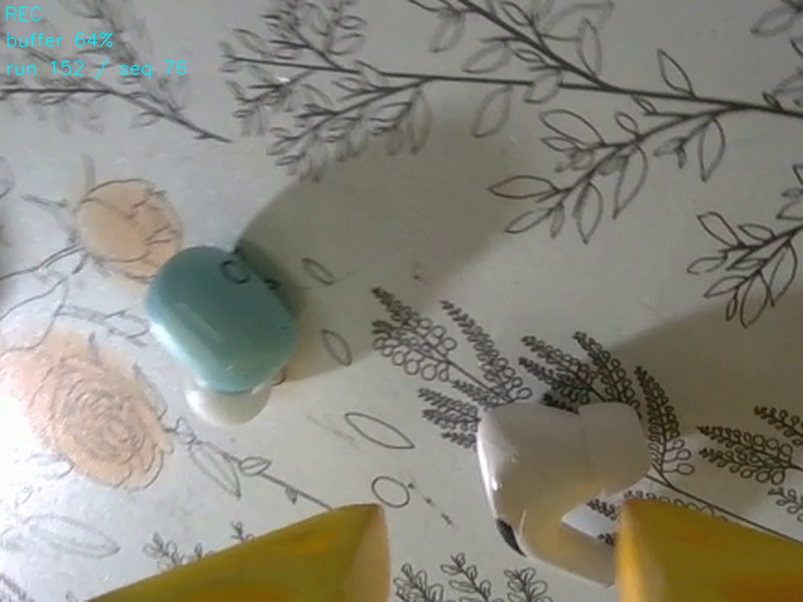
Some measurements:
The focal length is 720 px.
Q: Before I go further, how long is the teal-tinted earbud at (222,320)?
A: 2.5 centimetres.
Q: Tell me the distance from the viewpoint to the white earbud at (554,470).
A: I'd say 9.3 centimetres.
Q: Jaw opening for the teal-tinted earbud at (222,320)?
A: My estimate is 1.7 centimetres.
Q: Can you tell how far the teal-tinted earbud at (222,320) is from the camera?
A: Around 9.6 centimetres.
